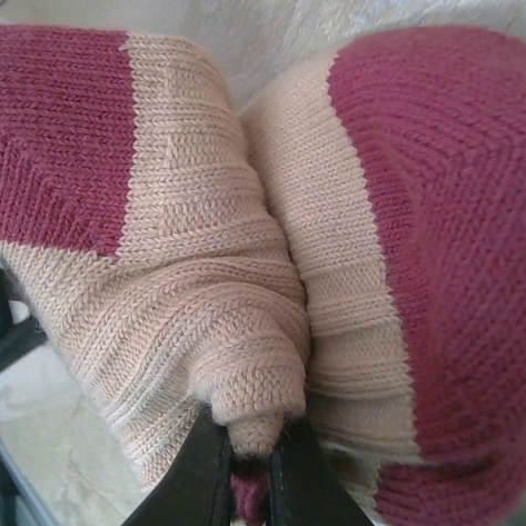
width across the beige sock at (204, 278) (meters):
0.053
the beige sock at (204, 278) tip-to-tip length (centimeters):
8.3
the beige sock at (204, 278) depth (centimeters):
8.1
